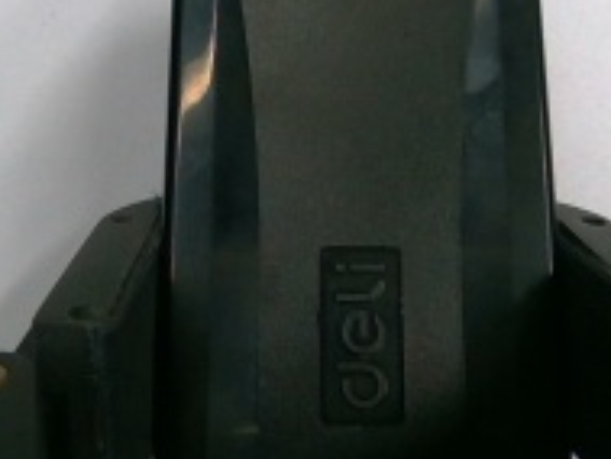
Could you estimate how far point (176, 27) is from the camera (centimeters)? 8.4
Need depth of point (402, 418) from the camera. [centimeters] 7.6
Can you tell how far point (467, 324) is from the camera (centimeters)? 7.8
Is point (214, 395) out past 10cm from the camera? No.
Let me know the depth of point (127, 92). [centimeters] 13.3
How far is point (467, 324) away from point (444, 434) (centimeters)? 1.2
